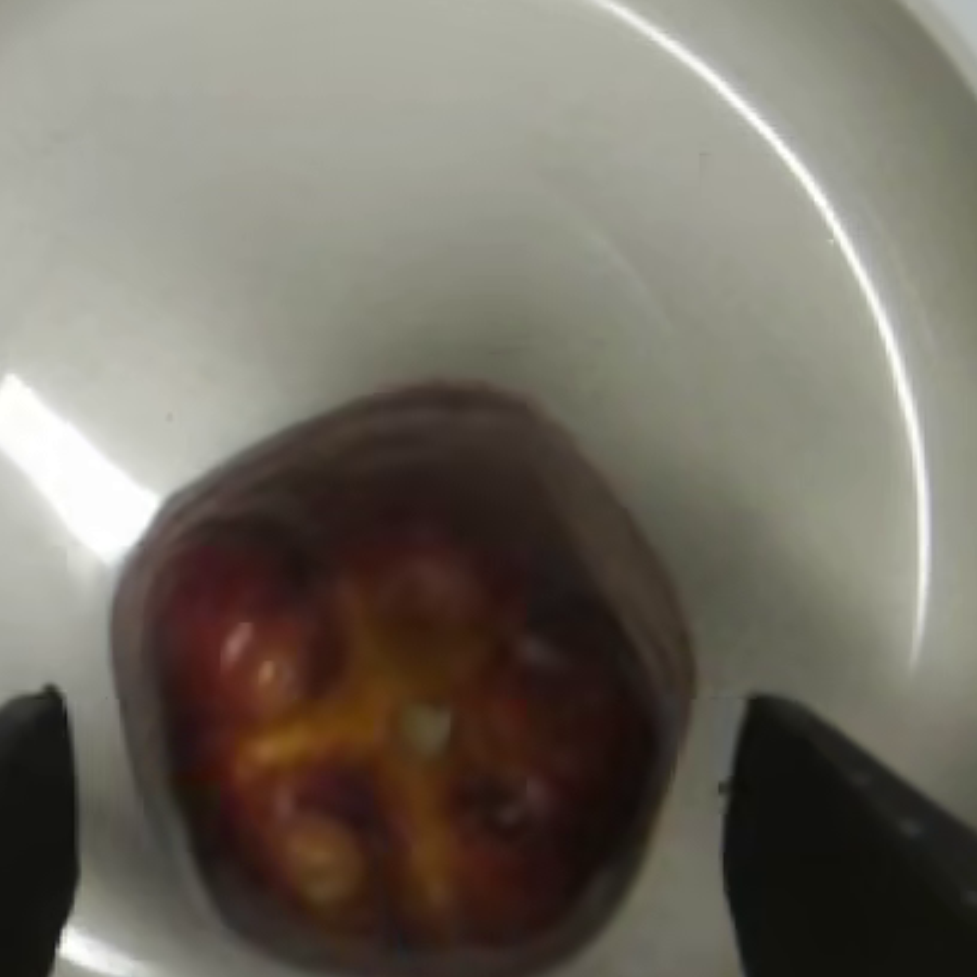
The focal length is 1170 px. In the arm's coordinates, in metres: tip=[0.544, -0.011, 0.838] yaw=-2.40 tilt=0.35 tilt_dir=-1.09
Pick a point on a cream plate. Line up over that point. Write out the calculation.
Cream plate: at (853, 247)
Where the gripper would land: (357, 675)
Gap right in the picture ≈ 0.079 m
Gap up in the picture ≈ 0.069 m
Picture right, in the arm's axes = (cos(yaw), sin(yaw)) = (cos(-2.40), sin(-2.40)) = (-0.737, -0.675)
Picture up, in the arm's axes = (-sin(yaw), cos(yaw)) = (0.675, -0.737)
Move = gap right * picture right + gap up * picture up = 0.079 * (-0.737, -0.675) + 0.069 * (0.675, -0.737) = (-0.012, -0.104) m
Goal = tip + move = (0.544, -0.011) + (-0.012, -0.104) = (0.532, -0.115) m
Length of the move = sqrt((-0.012)^2 + (-0.104)^2) = 0.105 m
Lined up before the move (within 0.02 m)? 0.105 >= 0.02, so no
